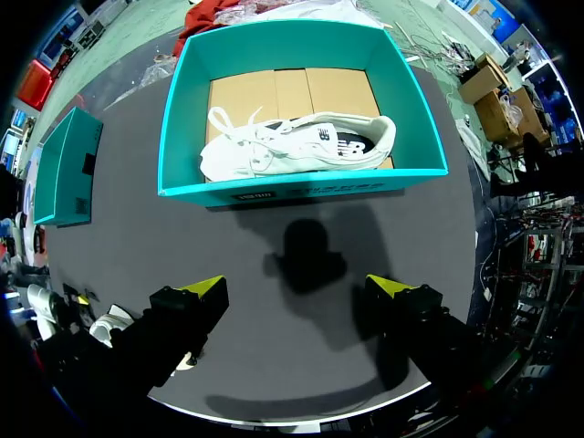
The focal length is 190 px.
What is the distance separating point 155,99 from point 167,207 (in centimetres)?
29.8

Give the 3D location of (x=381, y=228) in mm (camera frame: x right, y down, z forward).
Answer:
(156, 34, 329)

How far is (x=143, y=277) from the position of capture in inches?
11.80

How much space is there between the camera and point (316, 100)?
0.337 meters

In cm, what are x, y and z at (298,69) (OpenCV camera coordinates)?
(0.5, -30.6, 34.2)

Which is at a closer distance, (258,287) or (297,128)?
(297,128)

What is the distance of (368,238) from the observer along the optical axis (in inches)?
12.85

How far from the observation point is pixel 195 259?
310 millimetres

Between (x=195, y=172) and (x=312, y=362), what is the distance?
42.1 cm

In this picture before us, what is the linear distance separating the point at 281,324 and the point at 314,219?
0.202 m

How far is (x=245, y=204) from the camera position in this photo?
1.055 ft

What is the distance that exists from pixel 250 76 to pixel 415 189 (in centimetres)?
41.9

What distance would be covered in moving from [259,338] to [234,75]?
54.1 centimetres

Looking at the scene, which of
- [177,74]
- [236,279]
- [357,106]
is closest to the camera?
[177,74]

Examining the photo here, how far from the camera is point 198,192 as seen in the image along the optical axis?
7.30 inches

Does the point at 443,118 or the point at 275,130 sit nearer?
the point at 275,130

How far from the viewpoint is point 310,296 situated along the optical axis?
31.5 centimetres

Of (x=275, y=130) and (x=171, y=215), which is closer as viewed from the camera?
(x=275, y=130)

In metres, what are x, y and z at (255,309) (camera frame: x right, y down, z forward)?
(-0.072, 0.178, 0.309)

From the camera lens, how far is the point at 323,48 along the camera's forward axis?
0.284 metres

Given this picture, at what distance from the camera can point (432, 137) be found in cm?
21.1

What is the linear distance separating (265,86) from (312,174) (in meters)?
0.274

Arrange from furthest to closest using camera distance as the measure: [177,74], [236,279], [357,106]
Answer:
[357,106] > [236,279] > [177,74]
